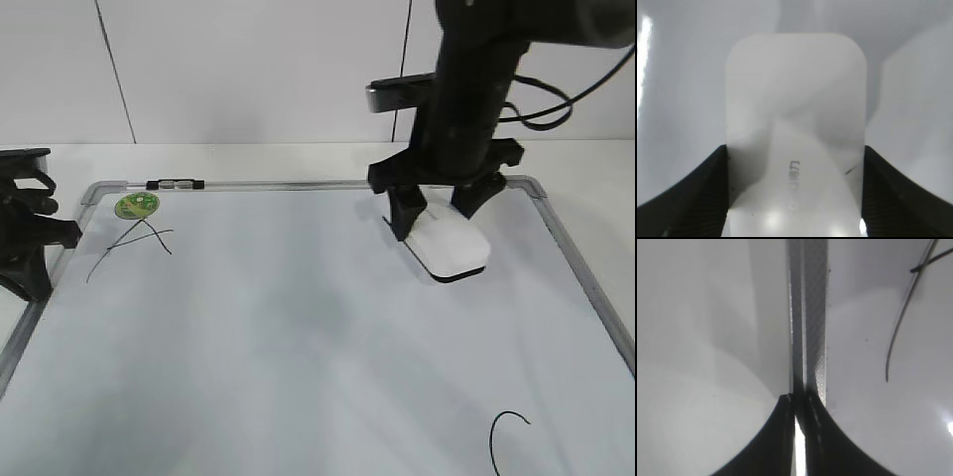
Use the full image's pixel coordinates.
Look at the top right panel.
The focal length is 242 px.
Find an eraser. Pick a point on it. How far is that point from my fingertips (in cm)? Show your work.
Where the fingertips would meet: pixel (793, 160), depth ≈ 12.1 cm
Eraser: pixel (795, 99), depth ≈ 10.3 cm
Ahead = object depth - fingertip depth = 10.3 - 12.1 = -1.8 cm
Right of the fingertips ≈ 0.1 cm
Down from the fingertips ≈ -3.0 cm
Total distance = √(ahead² + right² + down²) = √((-1.8)² + 0.1² + (-3.0)²) = 3.5 cm
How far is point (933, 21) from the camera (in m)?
0.166
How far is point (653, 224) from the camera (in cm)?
6.1
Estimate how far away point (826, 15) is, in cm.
16.7
